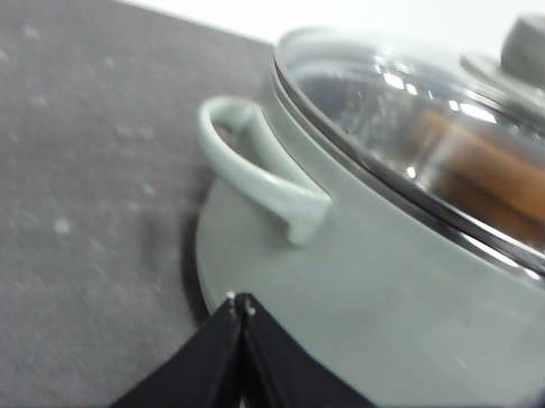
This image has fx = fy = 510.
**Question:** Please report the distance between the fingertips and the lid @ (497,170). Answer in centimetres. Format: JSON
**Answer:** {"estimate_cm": 23.1}

